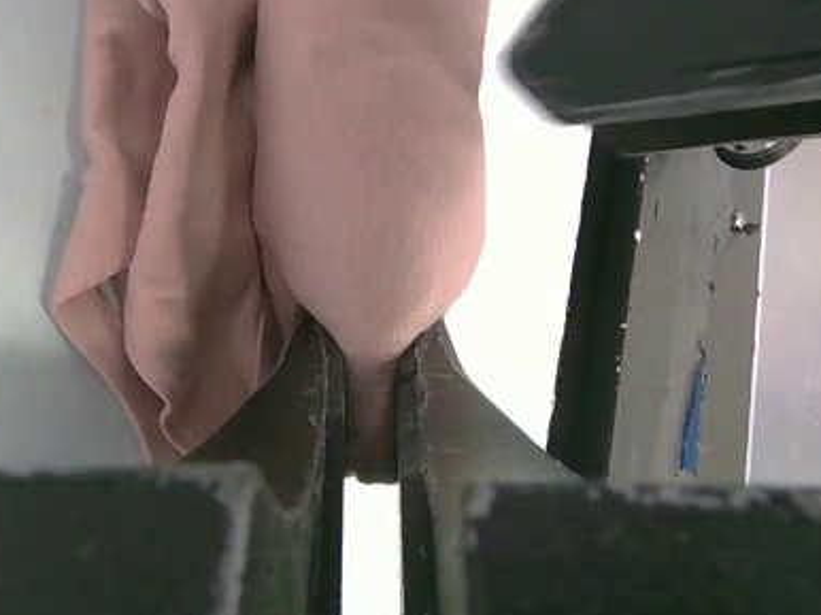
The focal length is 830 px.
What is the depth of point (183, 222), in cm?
13.0
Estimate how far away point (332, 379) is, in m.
0.108
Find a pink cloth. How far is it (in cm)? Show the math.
Position in the image: (283, 141)
Edges: (84, 128), (482, 171)
Apparent size = sqrt((482 - 84)**2 + (171 - 128)**2) = 400 px
True size ~ 6.1 cm
Depth = focal length * true size / apparent size = 830 * 6.1 / 400 = 12.7 cm
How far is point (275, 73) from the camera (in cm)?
12.2
